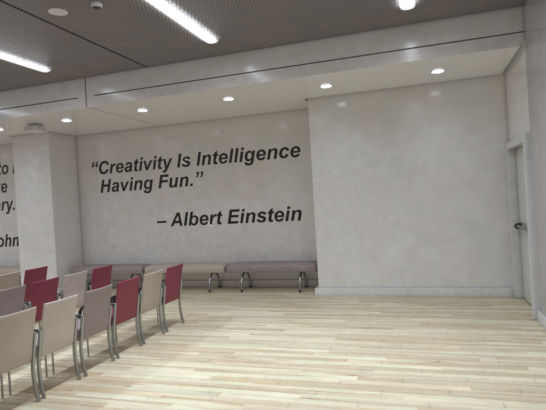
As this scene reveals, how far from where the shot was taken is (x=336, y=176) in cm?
830

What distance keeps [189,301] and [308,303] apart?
7.41 ft

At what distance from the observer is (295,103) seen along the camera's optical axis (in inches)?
345

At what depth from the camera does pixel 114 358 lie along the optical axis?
542cm

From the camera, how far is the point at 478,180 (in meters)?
7.61

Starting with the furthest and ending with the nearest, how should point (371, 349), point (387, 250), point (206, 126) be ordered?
point (206, 126) → point (387, 250) → point (371, 349)

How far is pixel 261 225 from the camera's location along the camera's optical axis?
965cm

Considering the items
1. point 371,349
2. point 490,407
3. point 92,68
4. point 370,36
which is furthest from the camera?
point 92,68

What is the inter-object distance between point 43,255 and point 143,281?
540 cm

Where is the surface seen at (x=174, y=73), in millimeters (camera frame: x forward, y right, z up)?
(7501, -1569, 2083)

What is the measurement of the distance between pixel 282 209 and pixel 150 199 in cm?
304

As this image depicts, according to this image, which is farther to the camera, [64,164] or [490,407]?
[64,164]

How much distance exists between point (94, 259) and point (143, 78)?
505 centimetres

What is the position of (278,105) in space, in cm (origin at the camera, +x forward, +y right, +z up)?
(888, 11, 186)

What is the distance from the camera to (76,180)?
1092cm

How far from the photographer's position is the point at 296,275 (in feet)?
31.0

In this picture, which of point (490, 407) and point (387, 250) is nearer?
point (490, 407)

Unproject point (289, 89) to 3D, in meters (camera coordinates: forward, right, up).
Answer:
(7.61, 0.27, 1.86)

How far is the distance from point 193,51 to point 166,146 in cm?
361

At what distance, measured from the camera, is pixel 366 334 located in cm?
586

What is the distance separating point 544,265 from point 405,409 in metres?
3.01

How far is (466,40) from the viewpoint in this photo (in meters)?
6.20

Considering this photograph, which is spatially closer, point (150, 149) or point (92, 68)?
point (92, 68)
